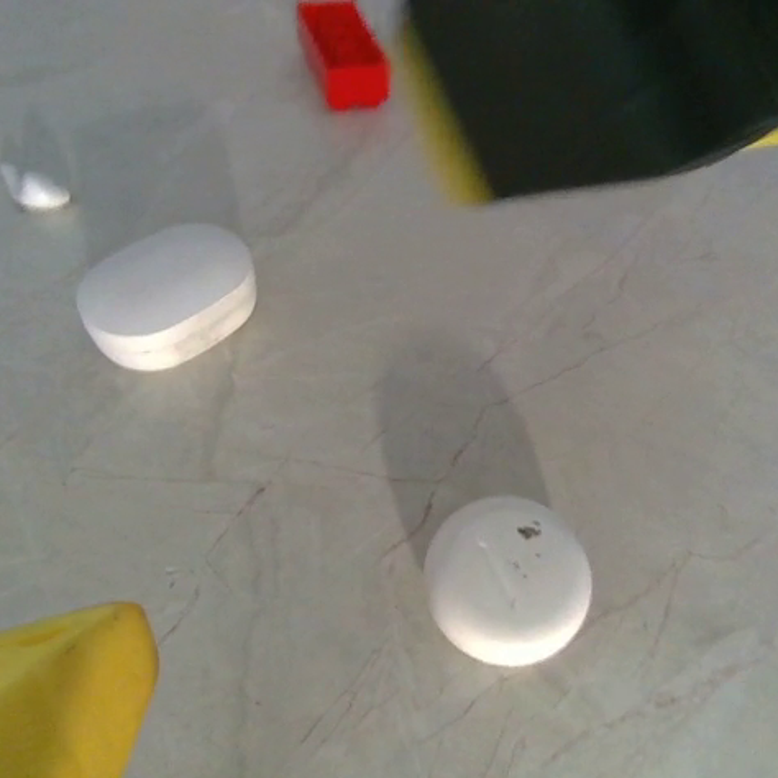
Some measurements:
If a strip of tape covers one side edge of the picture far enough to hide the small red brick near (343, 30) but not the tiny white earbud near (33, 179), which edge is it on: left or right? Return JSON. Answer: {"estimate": "right"}
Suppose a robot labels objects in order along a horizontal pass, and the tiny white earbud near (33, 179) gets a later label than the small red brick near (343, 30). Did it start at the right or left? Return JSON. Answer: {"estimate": "right"}
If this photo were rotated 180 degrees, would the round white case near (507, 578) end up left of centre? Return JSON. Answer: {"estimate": "yes"}
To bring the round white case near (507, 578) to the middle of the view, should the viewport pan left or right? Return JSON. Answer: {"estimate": "right"}
